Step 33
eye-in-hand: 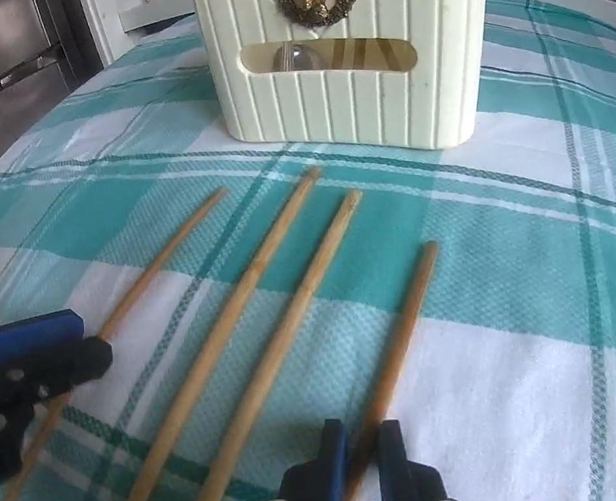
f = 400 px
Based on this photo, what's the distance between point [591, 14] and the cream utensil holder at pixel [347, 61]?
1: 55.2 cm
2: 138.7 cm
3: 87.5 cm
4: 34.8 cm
1
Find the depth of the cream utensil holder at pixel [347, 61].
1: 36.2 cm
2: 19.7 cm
2
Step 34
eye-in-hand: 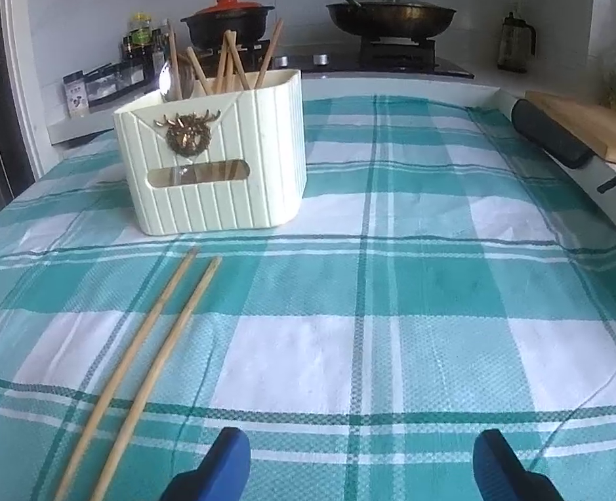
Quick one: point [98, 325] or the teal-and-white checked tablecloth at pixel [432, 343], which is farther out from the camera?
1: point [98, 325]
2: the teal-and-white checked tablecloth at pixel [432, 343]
1
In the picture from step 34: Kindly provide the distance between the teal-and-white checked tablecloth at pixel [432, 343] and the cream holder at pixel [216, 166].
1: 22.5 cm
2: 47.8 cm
1
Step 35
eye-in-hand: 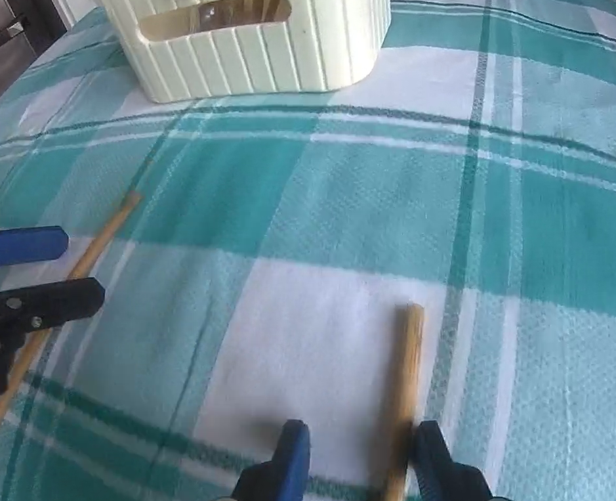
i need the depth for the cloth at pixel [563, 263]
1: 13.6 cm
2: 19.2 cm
1
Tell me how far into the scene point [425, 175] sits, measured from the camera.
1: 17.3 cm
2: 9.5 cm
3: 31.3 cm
1
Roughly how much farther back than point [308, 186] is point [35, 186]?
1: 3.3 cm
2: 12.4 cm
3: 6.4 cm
3
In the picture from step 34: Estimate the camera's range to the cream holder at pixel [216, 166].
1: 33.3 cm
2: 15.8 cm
1
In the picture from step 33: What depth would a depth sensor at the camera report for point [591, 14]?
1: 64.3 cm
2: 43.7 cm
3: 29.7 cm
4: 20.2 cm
2
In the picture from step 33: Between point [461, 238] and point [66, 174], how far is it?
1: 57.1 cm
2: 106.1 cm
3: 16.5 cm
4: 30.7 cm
4
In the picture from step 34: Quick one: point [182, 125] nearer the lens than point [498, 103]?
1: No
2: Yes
2
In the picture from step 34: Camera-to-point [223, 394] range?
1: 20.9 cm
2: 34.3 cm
1
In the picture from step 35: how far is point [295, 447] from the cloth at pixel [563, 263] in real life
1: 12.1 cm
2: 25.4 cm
1
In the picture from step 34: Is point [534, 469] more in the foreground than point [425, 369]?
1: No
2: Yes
2
